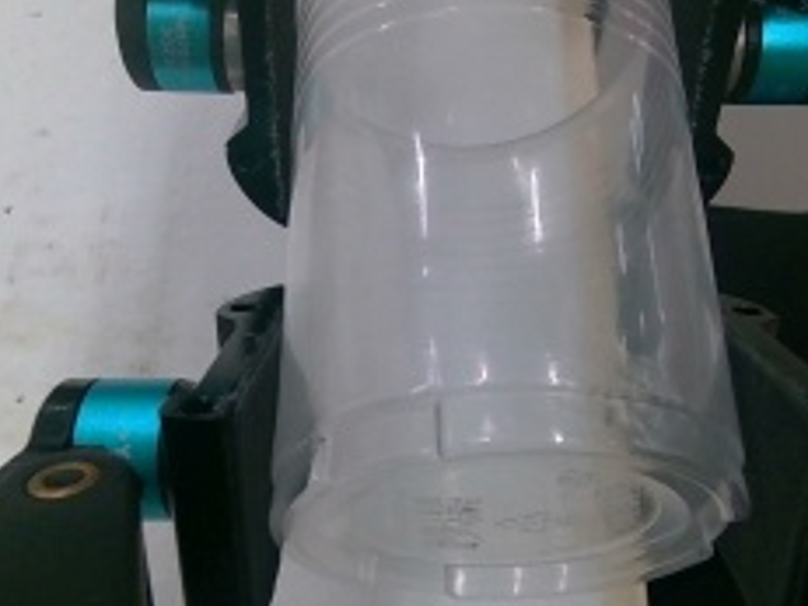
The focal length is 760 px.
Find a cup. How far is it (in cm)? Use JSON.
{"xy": [501, 317], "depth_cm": 8.0}
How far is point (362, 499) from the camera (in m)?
0.083
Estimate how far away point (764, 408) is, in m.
0.084
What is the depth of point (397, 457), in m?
0.076
